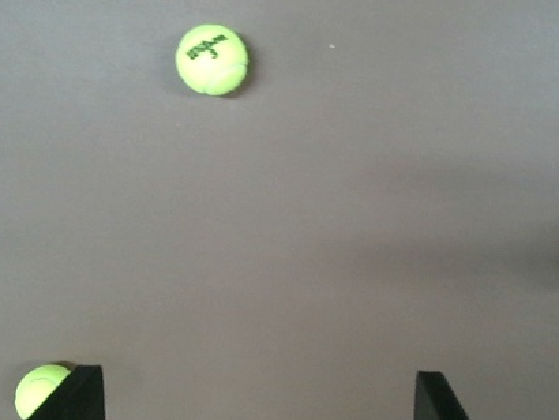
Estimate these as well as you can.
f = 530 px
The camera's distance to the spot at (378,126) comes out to 56.5 cm.
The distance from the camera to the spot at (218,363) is 63.1 cm.
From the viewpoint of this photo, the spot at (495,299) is 60.0 cm away.
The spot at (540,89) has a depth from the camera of 55.0 cm.
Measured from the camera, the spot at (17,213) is 60.2 cm away.
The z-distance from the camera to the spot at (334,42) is 54.9 cm.
